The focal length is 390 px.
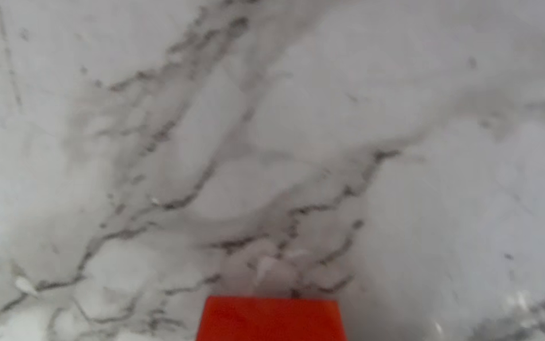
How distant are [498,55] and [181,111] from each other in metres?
0.070

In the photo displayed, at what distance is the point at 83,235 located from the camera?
0.101 meters

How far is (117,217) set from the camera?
99mm

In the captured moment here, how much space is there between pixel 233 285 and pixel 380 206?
1.62 inches

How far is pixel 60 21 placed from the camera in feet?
0.296

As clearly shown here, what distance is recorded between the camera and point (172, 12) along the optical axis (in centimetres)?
8.7

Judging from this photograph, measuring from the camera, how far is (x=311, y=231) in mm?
94

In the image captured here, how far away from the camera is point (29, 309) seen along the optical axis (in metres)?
0.108

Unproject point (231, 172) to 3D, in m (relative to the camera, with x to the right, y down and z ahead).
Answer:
(-0.010, 0.000, 0.093)

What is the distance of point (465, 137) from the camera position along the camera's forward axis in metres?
0.085

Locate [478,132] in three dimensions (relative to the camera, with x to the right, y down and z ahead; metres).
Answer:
(0.044, -0.008, 0.085)

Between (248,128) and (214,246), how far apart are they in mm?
29

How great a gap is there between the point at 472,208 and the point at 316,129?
0.039 m

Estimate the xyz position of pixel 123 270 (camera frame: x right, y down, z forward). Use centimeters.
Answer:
(-4.0, 2.5, 10.2)

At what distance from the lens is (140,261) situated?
0.331 feet

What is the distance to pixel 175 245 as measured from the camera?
3.88 inches

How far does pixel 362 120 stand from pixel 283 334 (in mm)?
46

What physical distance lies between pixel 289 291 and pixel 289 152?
1.30 inches
